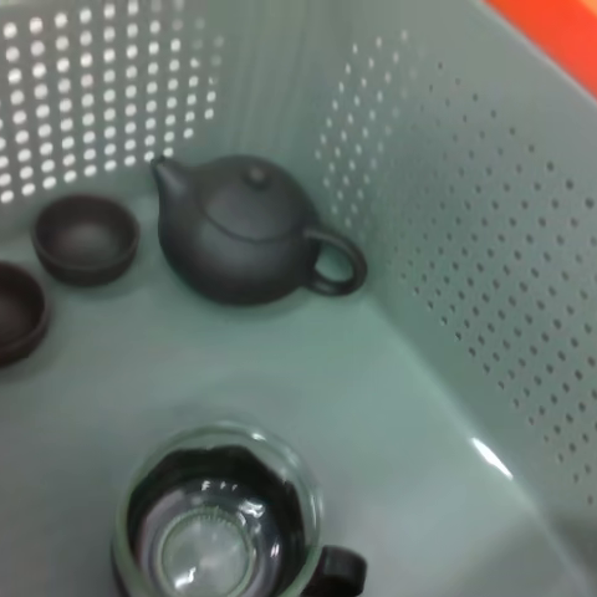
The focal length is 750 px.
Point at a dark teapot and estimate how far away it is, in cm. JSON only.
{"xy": [241, 235], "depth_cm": 35.2}
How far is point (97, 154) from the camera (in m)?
0.35
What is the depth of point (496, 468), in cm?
36.4
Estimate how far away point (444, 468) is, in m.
0.36
